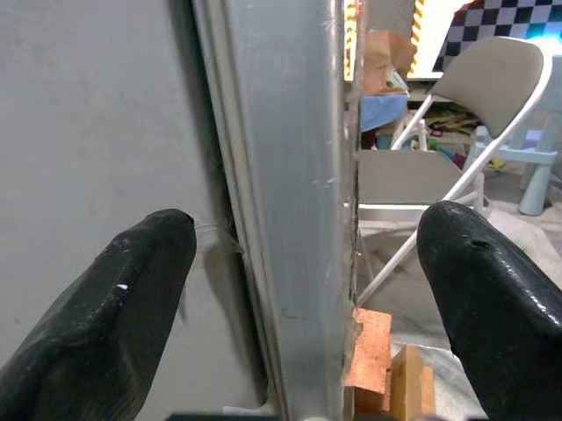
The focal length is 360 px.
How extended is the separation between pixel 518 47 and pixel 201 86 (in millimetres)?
952

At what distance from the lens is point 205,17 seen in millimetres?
89

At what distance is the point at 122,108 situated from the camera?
0.350 ft

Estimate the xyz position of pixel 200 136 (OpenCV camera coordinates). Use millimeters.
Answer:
(-25, -22, 107)

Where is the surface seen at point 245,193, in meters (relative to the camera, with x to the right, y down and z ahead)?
(-0.012, -0.006, 0.113)

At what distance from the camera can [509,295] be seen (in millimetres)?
64

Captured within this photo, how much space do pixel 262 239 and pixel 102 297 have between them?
2.51 inches

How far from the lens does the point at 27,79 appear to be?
0.336ft

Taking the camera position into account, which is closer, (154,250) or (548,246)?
(154,250)

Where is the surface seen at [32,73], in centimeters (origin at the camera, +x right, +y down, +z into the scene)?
(-7.2, -4.0, 10.2)

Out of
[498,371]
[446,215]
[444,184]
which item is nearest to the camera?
[498,371]

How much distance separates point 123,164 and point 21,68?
37 mm

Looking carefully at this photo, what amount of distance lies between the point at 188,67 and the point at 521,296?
0.093 m

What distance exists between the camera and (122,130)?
110mm

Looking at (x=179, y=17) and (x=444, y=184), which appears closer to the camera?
(x=179, y=17)

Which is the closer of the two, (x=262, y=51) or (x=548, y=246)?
(x=262, y=51)

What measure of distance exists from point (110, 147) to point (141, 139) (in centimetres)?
1.1

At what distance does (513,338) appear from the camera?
6.3cm

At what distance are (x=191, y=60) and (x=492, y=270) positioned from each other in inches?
3.44

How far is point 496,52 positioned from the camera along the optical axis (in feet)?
2.837

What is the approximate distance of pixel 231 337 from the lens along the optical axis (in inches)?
5.64

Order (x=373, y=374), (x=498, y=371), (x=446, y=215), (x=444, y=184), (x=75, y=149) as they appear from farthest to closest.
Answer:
(x=444, y=184), (x=373, y=374), (x=75, y=149), (x=446, y=215), (x=498, y=371)

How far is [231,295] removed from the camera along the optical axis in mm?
133
